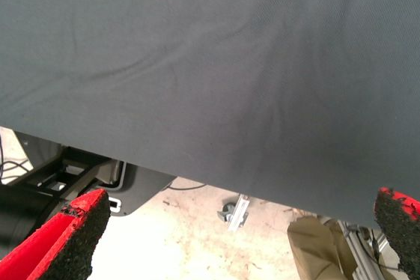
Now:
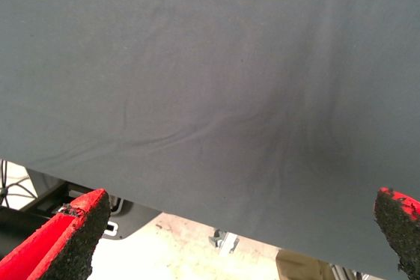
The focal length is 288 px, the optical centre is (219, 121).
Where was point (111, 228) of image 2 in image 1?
[114, 205]
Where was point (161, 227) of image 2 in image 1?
[168, 204]
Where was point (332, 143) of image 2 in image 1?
[345, 62]
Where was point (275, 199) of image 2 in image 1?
[274, 143]
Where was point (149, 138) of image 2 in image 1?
[109, 69]
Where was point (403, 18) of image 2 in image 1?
out of view
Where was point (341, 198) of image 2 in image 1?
[359, 138]
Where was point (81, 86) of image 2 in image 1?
[12, 0]
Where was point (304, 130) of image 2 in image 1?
[308, 46]
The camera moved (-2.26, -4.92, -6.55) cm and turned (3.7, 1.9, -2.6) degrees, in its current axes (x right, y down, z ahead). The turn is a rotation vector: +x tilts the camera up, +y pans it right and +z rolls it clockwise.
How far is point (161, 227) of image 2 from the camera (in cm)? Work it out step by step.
Match in image 1: (168, 204)
Lens distortion: small
Corrected for the turn = (168, 204) rotated by (-3.7, -1.9, 2.6) degrees = (153, 222)
Disparity in x = 153 - 161 = -8 px, too small to triangulate
Depth by eye ≈ 138.7 cm
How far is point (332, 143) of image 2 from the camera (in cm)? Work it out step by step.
Match in image 1: (345, 62)
Lens distortion: small
Corrected for the turn = (345, 62) rotated by (-3.7, -1.9, 2.6) degrees = (335, 87)
Disparity in y = 87 - 143 = -56 px
Pixels from centre = 87 - 121 = -34 px
Depth = (focal length · move down - pixels from centre · move ahead) / disparity = (288 · (-4.92) - (-34) · (-6.55)) / (-56) = (-1416.96 - 222.7) / (-56) = -1639.66 / (-56) = 29.3 cm
